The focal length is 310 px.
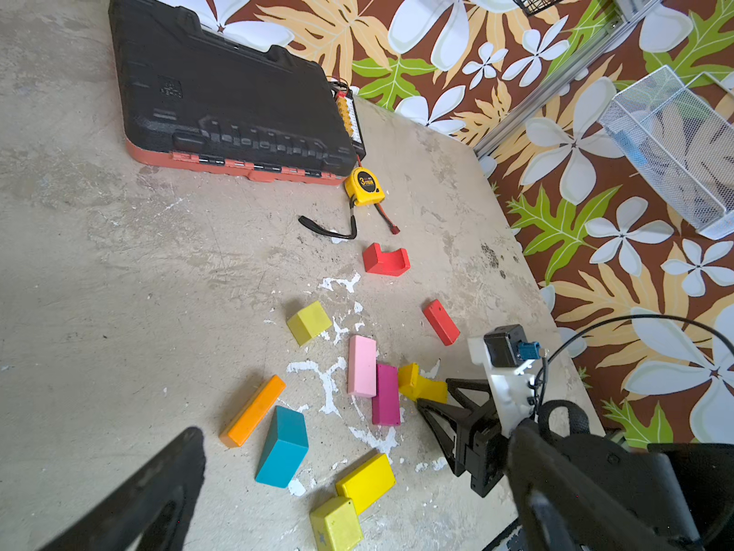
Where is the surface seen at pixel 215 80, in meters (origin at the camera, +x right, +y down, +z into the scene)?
(-0.169, -0.203, 0.336)

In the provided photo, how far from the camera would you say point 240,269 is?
12.82 inches

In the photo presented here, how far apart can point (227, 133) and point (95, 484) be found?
0.294m

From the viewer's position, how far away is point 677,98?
611 mm

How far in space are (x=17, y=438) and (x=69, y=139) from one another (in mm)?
239

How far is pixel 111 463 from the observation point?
21.1 cm

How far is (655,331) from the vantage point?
0.638 m

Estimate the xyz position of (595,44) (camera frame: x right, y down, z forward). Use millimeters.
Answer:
(514, -486, 706)

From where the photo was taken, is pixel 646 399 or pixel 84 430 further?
pixel 646 399

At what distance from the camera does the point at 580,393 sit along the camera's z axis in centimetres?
65.2

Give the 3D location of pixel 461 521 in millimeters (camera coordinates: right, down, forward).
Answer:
(107, 264, 360)

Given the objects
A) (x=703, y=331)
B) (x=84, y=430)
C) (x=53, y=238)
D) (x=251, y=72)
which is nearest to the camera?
(x=84, y=430)

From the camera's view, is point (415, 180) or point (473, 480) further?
point (415, 180)

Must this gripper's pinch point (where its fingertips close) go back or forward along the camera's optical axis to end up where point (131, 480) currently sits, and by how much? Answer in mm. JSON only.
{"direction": "back", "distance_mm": 26}

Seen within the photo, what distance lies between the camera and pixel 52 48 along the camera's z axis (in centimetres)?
30.3

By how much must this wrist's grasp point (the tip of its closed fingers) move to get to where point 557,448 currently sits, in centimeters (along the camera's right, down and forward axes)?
(13.5, 6.1, 12.3)

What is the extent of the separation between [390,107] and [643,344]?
2.359 feet

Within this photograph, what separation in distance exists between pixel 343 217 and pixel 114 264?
0.275m

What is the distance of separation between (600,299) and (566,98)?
464 mm

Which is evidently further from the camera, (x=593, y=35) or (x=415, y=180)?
(x=593, y=35)

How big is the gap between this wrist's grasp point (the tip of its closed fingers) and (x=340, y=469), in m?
0.247

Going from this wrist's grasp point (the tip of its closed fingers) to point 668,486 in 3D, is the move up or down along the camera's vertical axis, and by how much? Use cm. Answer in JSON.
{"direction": "down", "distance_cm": 6.3}

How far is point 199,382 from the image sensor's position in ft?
0.860

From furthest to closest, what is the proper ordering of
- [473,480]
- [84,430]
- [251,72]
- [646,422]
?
[646,422]
[251,72]
[473,480]
[84,430]

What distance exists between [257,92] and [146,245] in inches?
8.40

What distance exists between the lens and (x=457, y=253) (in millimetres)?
597

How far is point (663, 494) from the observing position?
183mm
